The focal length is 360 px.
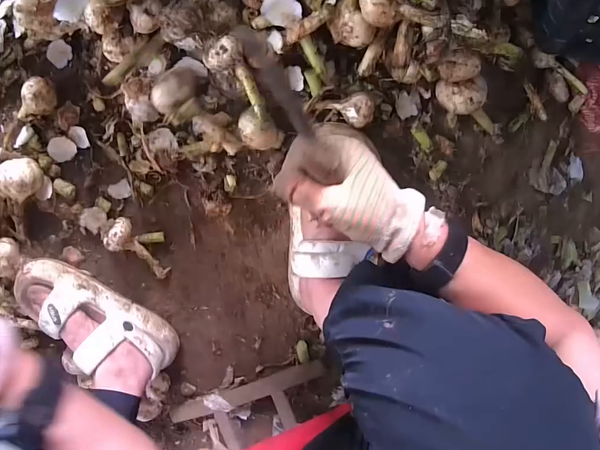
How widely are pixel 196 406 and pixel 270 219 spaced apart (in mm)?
338

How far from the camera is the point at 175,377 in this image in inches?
20.48

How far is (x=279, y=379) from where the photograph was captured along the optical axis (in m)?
0.537

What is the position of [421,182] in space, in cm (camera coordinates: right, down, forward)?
(16.0, -5.5, 45.5)

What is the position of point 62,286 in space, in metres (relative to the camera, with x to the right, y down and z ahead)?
(-0.294, 0.078, 0.375)

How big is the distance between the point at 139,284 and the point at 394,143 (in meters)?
0.379

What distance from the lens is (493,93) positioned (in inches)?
16.36

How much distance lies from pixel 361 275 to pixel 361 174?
10.3cm

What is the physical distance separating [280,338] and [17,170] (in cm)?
42.9

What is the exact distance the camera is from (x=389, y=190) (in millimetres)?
279

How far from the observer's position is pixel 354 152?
0.269m

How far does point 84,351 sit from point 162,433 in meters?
0.282

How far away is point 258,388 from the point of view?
53.7 centimetres

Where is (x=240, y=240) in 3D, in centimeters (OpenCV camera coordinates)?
(-7.7, 2.0, 46.4)

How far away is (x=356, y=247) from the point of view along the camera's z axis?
38.9 cm

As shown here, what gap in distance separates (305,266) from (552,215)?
453 millimetres

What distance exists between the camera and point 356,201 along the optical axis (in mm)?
263

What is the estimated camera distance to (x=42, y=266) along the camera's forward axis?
0.365 m
